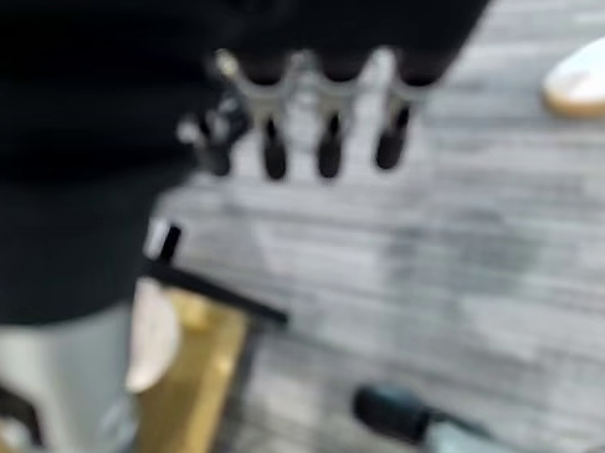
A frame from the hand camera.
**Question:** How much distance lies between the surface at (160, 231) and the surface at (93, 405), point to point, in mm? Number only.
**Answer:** 743

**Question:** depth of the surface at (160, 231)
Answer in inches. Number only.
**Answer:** 33.5

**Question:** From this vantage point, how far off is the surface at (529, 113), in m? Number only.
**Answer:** 0.633

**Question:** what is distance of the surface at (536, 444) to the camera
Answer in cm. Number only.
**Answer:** 48.8

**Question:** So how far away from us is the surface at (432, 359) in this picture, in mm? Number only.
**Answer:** 573

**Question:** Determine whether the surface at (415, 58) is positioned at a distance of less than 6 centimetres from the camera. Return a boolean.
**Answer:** False

